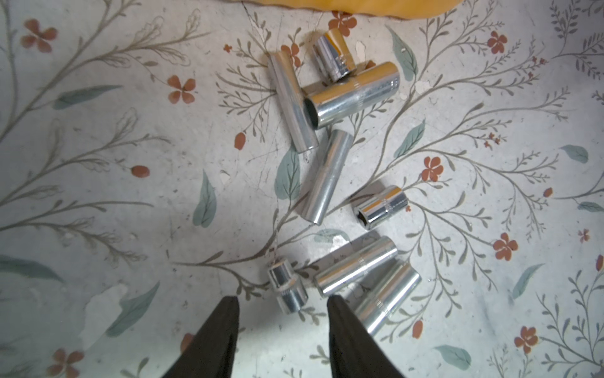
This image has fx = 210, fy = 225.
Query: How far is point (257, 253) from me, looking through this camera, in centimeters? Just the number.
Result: 11.1
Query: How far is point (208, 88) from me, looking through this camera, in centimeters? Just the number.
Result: 10.7
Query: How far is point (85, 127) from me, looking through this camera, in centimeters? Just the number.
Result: 9.9
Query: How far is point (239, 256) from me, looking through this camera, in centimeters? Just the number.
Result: 10.9
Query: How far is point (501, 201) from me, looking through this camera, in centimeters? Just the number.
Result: 13.5
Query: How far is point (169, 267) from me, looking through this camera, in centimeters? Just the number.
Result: 10.4
